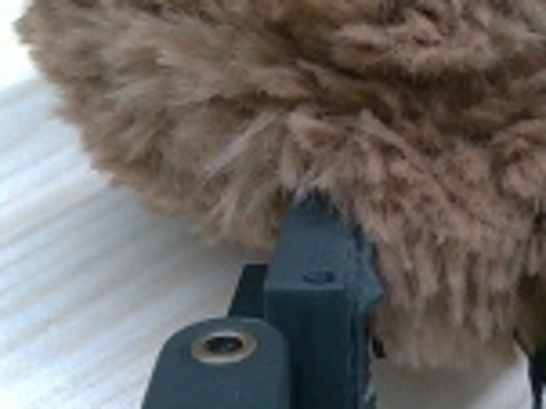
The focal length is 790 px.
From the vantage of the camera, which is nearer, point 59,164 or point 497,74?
point 497,74

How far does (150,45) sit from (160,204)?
0.101ft

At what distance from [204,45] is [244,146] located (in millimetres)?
12

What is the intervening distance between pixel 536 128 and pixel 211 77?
37 mm

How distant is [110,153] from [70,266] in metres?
0.07

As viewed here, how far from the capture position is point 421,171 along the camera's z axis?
0.09 meters

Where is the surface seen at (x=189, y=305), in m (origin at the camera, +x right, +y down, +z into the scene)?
(-0.016, 0.020, 0.163)

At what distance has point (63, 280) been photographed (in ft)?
0.56

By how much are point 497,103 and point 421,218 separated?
1.5 centimetres

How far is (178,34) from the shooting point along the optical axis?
0.09 metres

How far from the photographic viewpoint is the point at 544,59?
0.08 metres

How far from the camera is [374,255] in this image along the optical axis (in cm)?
8.7

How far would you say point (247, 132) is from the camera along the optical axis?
0.09 meters

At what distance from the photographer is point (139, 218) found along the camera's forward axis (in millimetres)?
183

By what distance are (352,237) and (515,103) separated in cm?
2.3

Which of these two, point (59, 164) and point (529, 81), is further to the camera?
point (59, 164)

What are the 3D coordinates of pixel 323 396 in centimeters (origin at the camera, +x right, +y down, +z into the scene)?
(0.5, 1.9, 7.7)

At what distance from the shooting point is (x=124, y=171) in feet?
0.37

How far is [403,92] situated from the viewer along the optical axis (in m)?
0.08

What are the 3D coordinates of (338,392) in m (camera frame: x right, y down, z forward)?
(0.007, 0.018, 0.076)
